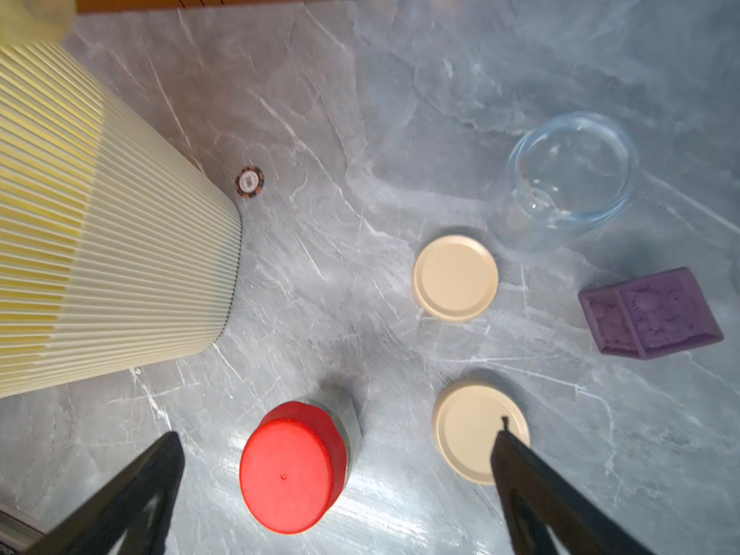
How far apart are the jaw tips and the red lid at (292, 472)?
about 0.132m
lateral offset of the beige lid at (471, 409) from the gripper fingers?
right 0.123m
remaining gripper advance to the beige lid at (471, 409)?
about 0.143m
